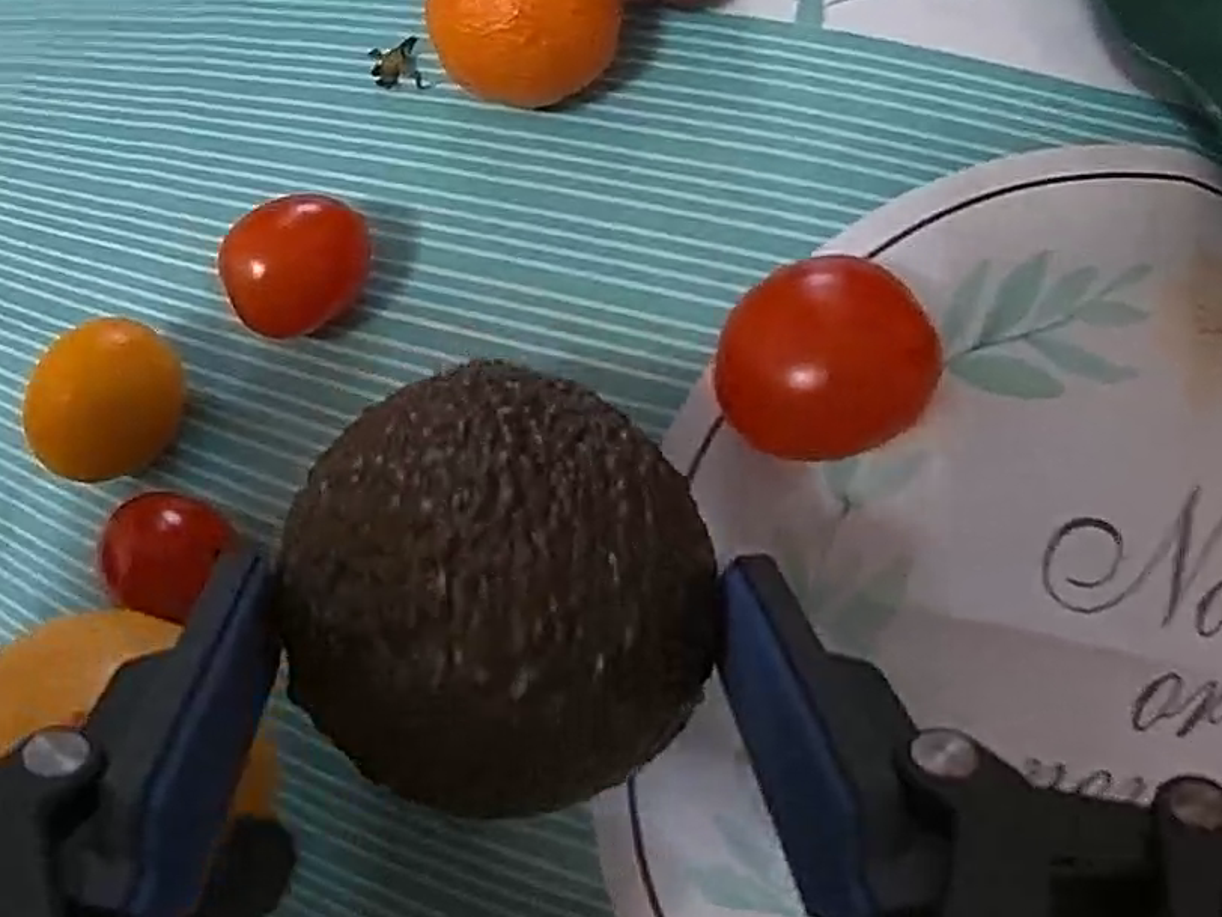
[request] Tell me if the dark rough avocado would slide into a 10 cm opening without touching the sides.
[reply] yes
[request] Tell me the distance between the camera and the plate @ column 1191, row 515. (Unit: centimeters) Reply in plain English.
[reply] The depth of the plate @ column 1191, row 515 is 12.8 cm.
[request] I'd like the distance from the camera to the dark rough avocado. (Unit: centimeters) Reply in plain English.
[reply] The depth of the dark rough avocado is 10.3 cm.
